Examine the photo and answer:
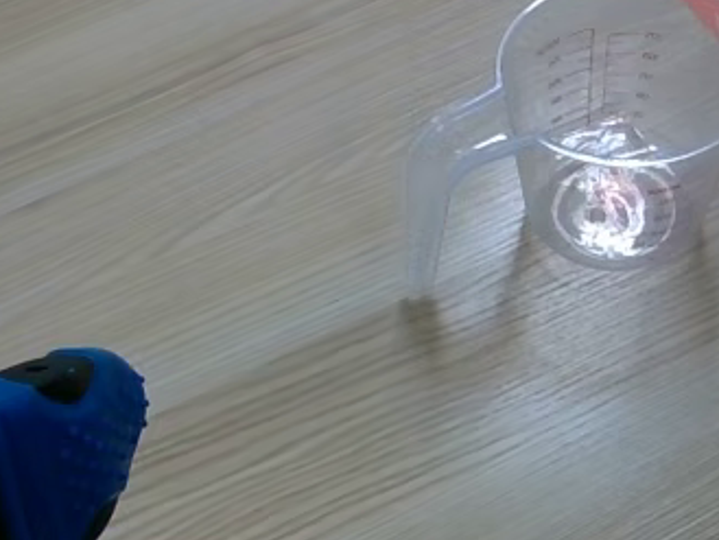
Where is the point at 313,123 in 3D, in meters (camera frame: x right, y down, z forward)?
(-0.022, -0.070, 0.429)

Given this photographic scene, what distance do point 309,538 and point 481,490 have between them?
0.219ft

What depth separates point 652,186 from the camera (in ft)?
0.949

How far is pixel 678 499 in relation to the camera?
0.297m

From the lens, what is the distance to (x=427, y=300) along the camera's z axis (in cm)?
36.2

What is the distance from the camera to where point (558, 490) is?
30.7 centimetres

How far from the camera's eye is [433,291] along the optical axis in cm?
36.4

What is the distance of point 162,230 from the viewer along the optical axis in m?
0.408

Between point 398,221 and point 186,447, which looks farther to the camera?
point 398,221

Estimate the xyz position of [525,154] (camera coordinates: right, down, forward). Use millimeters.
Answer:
(58, -40, 302)

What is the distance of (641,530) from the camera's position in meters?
0.294

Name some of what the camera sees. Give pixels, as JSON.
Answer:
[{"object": "clear measuring cup", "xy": [628, 116]}]

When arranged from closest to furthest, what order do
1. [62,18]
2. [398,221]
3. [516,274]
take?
[516,274] < [398,221] < [62,18]

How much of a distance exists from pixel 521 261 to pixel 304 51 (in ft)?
0.564

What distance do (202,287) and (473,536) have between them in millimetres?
163

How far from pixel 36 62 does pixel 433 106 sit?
0.733 ft

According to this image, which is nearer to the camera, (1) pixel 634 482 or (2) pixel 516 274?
(1) pixel 634 482

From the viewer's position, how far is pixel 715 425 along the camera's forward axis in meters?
0.310
